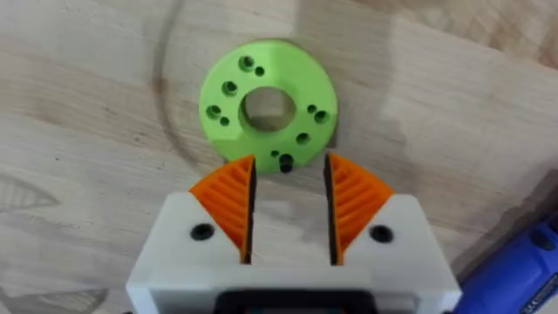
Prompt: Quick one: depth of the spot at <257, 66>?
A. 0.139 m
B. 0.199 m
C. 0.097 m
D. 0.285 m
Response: B.

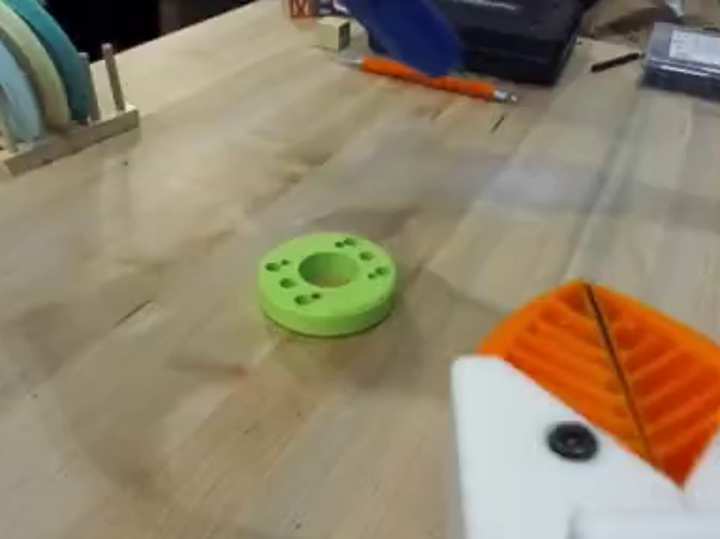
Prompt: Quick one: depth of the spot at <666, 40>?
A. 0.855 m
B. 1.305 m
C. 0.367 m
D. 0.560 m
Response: A.

